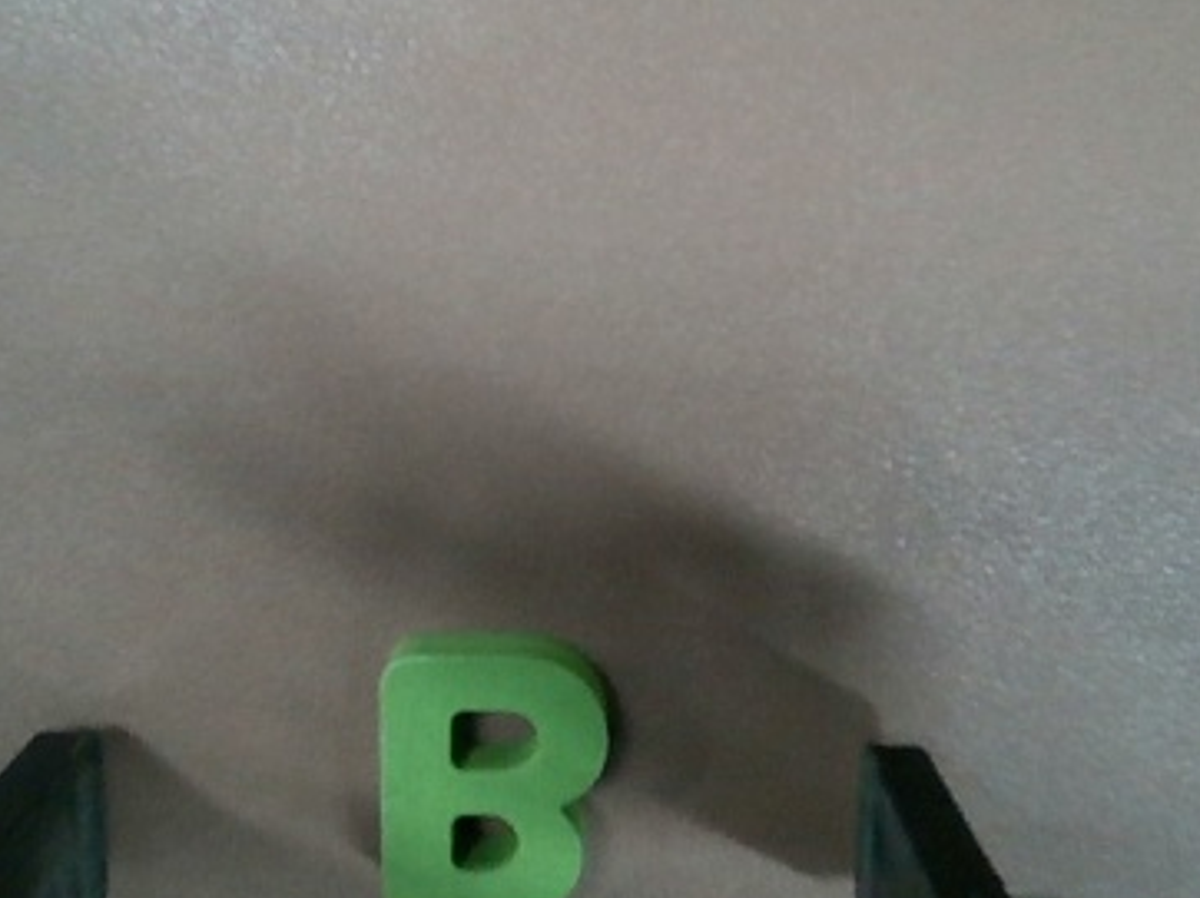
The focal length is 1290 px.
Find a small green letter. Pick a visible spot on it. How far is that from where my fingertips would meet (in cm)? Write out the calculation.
Where the fingertips would meet: at (483, 804), depth ≈ 16.4 cm
Small green letter: at (482, 833), depth ≈ 14.6 cm
Forward = object depth - fingertip depth = 14.6 - 16.4 = -1.8 cm
Right of the fingertips ≈ 0.1 cm
Down from the fingertips ≈ -0.4 cm
Distance = sqrt(forward^2 + right^2 + down^2) = sqrt((-1.8)^2 + 0.1^2 + (-0.4)^2) = 1.8 cm
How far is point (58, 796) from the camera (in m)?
0.137
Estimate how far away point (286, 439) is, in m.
0.142
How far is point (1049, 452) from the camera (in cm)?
14.3
